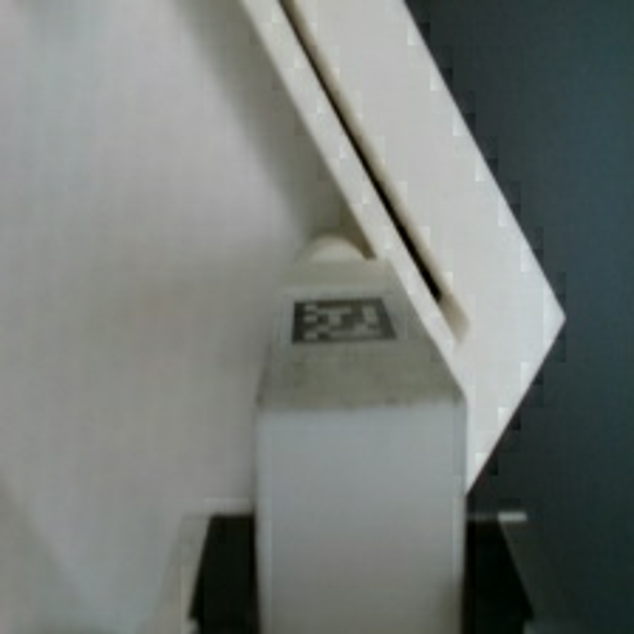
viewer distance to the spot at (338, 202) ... 15 cm.
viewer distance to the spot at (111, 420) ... 15 cm.
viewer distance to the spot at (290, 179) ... 15 cm.
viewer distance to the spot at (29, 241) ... 15 cm.
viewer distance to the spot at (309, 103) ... 12 cm.
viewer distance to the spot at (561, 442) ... 16 cm.
